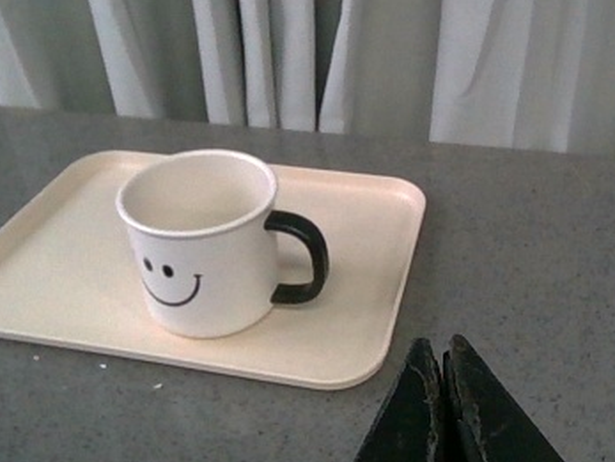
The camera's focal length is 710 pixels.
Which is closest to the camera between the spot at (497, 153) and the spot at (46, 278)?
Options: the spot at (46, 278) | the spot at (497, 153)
the spot at (46, 278)
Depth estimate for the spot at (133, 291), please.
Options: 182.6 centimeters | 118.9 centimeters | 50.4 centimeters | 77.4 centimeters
50.4 centimeters
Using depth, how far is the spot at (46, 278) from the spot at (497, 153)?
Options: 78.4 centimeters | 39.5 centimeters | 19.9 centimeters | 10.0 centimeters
39.5 centimeters
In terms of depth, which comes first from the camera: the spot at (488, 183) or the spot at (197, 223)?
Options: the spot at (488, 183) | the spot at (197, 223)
the spot at (197, 223)
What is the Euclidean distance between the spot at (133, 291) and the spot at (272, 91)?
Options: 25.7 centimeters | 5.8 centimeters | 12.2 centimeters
25.7 centimeters
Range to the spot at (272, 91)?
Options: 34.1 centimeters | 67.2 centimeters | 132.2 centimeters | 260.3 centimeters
67.2 centimeters
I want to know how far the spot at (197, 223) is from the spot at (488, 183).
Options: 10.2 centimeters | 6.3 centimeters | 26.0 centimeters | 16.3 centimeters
26.0 centimeters
